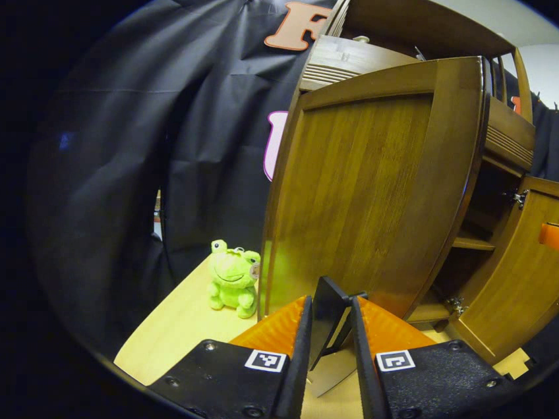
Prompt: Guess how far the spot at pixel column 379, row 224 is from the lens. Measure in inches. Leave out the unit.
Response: 5.5

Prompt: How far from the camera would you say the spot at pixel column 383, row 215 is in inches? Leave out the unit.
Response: 5.4

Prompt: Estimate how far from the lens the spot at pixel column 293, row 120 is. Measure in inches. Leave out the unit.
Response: 11.5

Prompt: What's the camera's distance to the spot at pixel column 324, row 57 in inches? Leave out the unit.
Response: 9.7

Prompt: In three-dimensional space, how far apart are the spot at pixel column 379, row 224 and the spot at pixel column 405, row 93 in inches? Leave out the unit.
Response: 4.5

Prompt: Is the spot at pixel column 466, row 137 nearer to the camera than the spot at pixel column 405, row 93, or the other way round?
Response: spot at pixel column 466, row 137

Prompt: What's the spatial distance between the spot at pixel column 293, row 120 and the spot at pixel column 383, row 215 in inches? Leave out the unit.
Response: 9.0

